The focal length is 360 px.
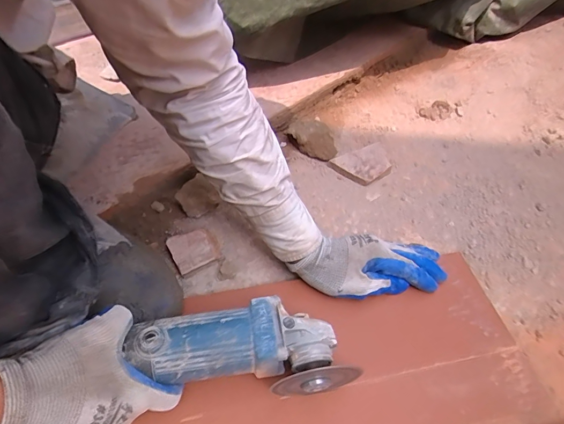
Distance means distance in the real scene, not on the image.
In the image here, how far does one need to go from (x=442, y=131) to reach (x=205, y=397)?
23.23 inches

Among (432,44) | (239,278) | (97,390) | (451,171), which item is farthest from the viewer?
(432,44)

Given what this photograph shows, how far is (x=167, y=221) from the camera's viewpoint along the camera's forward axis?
0.541 meters

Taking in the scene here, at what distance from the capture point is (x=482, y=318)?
43.0 centimetres

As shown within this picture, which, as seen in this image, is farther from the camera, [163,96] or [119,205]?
[119,205]

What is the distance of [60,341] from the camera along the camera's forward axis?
11.41 inches

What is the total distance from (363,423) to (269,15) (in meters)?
0.549

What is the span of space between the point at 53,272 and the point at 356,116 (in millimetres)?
580

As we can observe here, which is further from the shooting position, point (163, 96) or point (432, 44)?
point (432, 44)

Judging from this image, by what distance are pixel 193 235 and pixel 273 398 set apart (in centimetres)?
22.5

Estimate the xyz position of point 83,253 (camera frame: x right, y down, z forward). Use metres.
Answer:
(-0.189, 0.040, 0.348)

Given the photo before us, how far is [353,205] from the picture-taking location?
563 millimetres

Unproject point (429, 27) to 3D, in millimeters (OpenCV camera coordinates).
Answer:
(357, -447, 873)

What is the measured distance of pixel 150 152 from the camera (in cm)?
57.4

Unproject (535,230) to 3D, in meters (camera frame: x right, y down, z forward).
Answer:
(0.380, 0.028, 0.540)

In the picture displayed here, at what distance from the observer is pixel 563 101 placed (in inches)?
31.15

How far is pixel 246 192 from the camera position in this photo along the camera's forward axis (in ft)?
1.307

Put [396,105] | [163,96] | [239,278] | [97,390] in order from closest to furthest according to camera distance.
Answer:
[97,390] < [163,96] < [239,278] < [396,105]

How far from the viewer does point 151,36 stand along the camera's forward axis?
0.856 ft

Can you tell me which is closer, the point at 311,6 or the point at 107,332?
the point at 107,332

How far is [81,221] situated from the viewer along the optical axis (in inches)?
13.97

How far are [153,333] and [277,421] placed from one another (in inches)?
6.11

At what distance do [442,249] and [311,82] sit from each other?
39.8 cm
